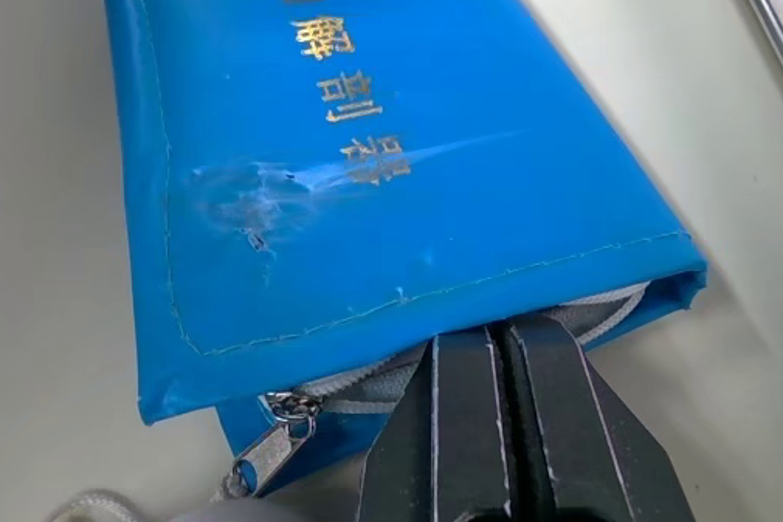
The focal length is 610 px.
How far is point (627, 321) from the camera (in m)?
0.110
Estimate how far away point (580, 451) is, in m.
0.062
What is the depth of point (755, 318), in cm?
11.7
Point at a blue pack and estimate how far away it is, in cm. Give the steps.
Location: (374, 166)
Endpoints: (126, 204), (633, 156)
Apparent size = sqrt((633 - 126)^2 + (204 - 156)^2) = 509 px
Physical size: about 9.1 cm
Distance from the camera = focal length * physical size / apparent size = 610 * 9.1 / 509 = 10.9 cm
